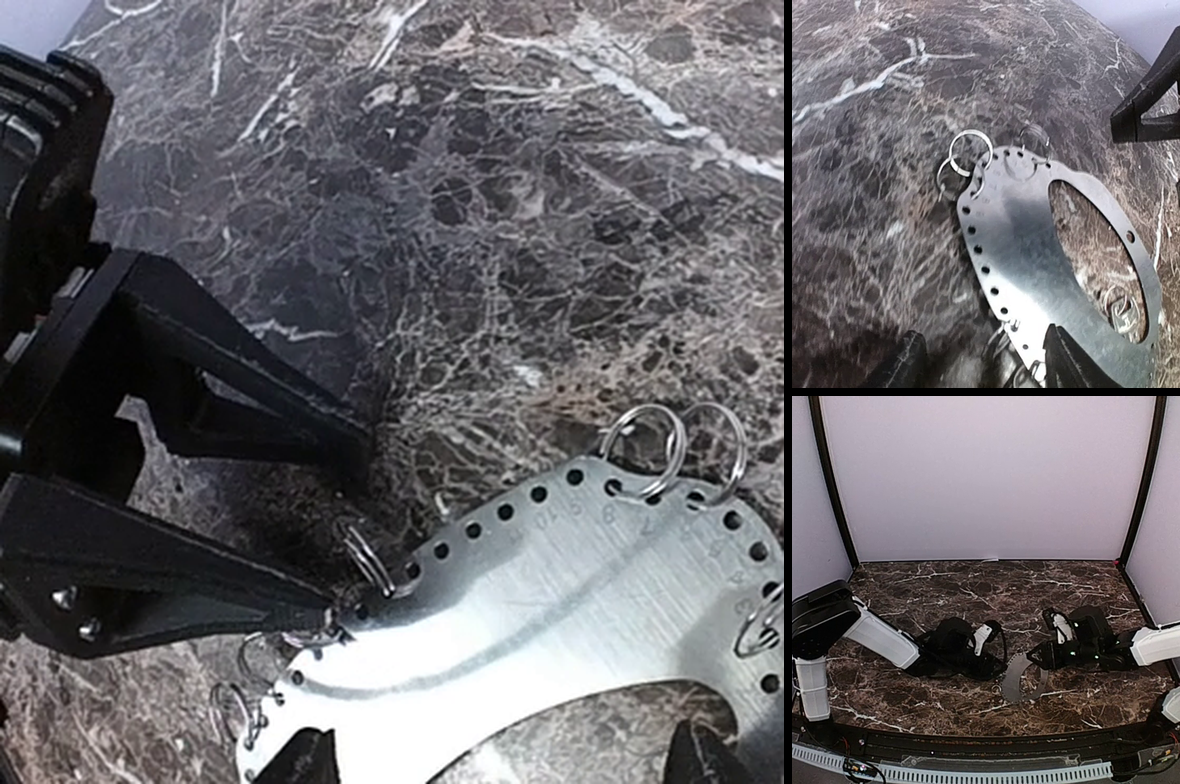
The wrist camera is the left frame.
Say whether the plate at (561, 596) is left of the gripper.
no
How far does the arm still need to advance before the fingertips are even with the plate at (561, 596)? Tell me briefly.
The plate at (561, 596) is 6.3 cm ahead.
